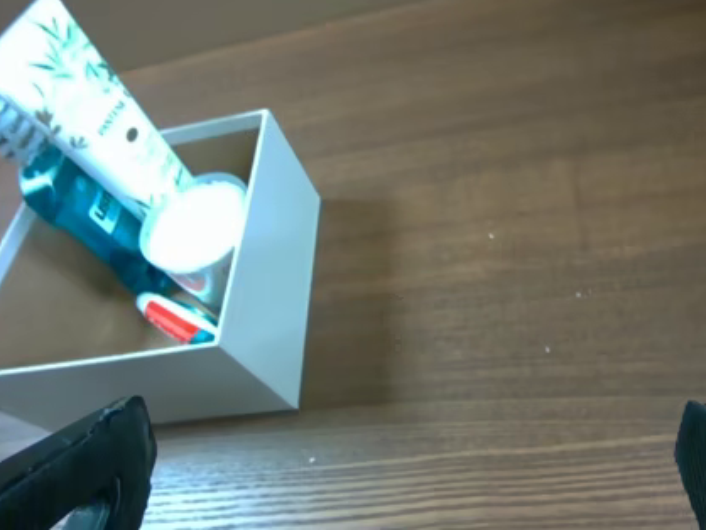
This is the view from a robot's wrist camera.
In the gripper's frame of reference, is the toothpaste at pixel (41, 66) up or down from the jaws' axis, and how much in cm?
2.4 cm up
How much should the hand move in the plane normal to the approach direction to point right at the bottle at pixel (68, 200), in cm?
23.8 cm left; 6.2 cm down
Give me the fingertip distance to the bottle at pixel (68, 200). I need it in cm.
35.6 cm
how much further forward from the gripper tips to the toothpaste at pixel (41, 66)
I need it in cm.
24.7 cm
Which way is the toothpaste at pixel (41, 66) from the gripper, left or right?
Left
